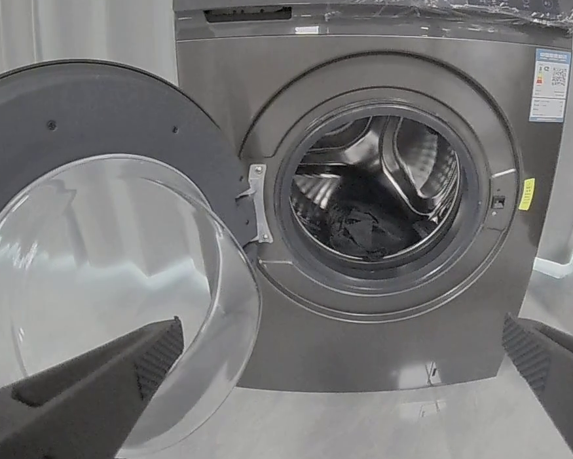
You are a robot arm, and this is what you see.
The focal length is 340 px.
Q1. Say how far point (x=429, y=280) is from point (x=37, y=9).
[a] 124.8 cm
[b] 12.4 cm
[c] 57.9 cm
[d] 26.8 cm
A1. a

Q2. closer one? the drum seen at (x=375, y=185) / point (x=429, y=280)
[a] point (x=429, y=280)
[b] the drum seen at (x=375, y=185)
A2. a

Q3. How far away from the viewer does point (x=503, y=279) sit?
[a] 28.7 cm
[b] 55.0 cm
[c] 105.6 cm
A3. b

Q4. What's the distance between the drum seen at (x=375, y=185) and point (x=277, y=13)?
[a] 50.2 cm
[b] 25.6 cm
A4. a

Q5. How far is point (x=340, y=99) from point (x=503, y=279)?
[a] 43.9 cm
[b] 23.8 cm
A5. a

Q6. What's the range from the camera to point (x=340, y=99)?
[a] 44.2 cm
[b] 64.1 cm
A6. a

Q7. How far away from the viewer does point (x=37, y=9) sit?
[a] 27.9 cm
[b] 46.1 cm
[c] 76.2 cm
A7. c

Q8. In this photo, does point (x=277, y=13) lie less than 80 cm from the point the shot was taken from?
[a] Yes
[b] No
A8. a

